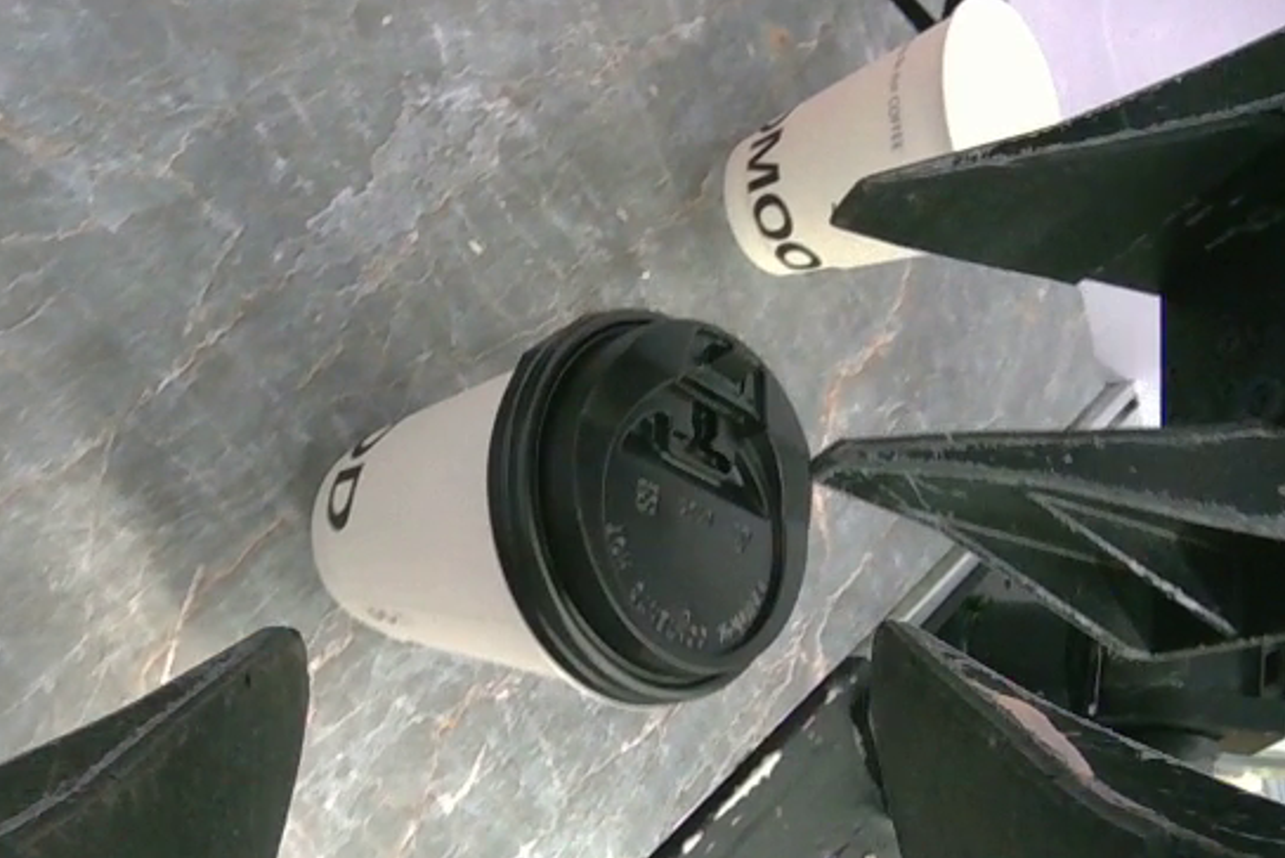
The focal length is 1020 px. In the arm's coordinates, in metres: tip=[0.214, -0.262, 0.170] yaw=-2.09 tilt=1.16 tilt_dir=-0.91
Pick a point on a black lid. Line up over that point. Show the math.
Black lid: at (646, 438)
Spot straight below the gripper: (185, 653)
Error right in the image ≈ 0.050 m
Error up in the image ≈ 0.045 m
Image right, in the arm's axes = (cos(yaw), sin(yaw)) = (cos(-2.09), sin(-2.09)) = (-0.496, -0.868)
Image up, in the arm's axes = (-sin(yaw), cos(yaw)) = (0.868, -0.496)
Move = error right × image right + error up × image up = 0.050 × (-0.496, -0.868) + 0.045 × (0.868, -0.496) = (0.014, -0.066) m
Target = tip + move = (0.214, -0.262) + (0.014, -0.066) = (0.228, -0.328) m
Distance to move = √(0.014² + (-0.066)²) = 0.067 m
Lined up to begin with (within 0.02 m)? 0.067 ≥ 0.02, so no
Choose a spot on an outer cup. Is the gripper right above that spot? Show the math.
Outer cup: at (960, 93)
Spot straight below the gripper: (185, 653)
Error right in the image ≈ 0.209 m
Error up in the image ≈ 0.187 m
Image right, in the arm's axes = (cos(yaw), sin(yaw)) = (cos(-2.09), sin(-2.09)) = (-0.496, -0.868)
Image up, in the arm's axes = (-sin(yaw), cos(yaw)) = (0.868, -0.496)
Move = error right × image right + error up × image up = 0.209 × (-0.496, -0.868) + 0.187 × (0.868, -0.496) = (0.059, -0.274) m
Target = tip + move = (0.214, -0.262) + (0.059, -0.274) = (0.273, -0.536) m
Distance to move = √(0.059² + (-0.274)²) = 0.280 m
Lined up (within 0.02 m)? 0.280 ≥ 0.02, so no
